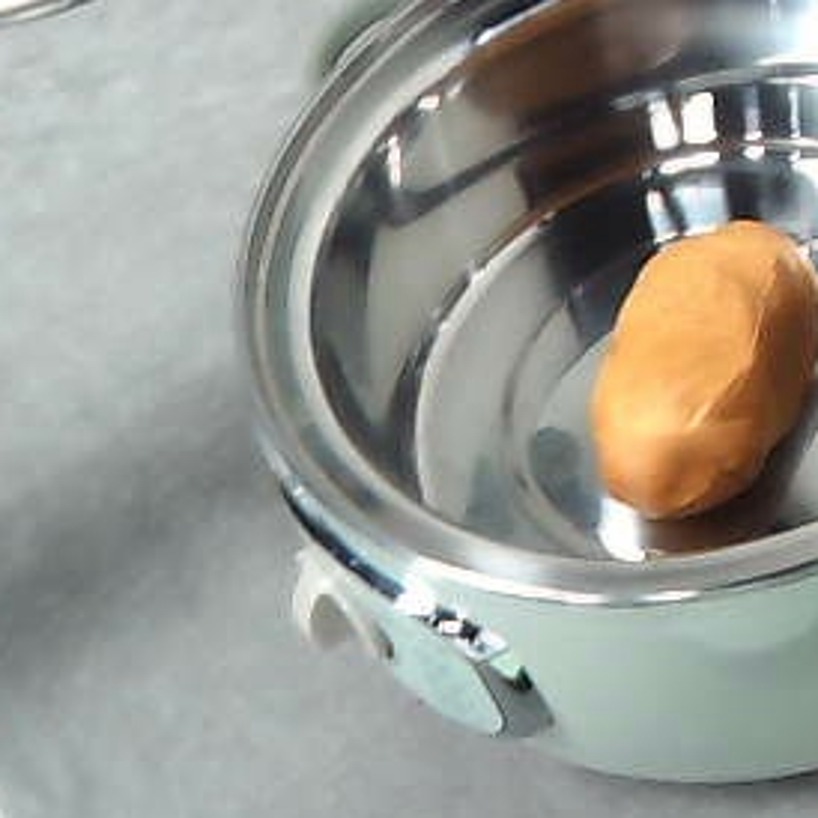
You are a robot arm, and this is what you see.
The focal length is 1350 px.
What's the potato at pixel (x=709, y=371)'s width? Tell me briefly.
About 6.1 centimeters across.
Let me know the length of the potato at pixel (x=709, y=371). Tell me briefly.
I'd guess 8.9 centimeters.
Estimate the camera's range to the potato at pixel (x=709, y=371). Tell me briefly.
It's about 36.6 centimeters away.
